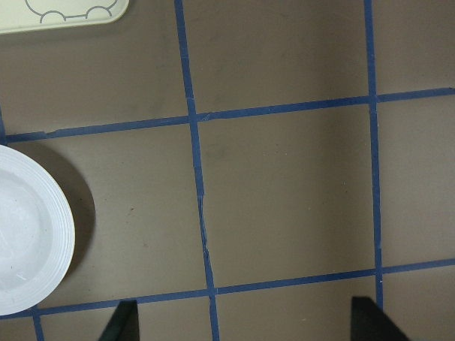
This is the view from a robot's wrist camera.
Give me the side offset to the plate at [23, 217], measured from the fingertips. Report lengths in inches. left: 10.5
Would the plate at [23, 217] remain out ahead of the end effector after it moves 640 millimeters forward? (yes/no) No
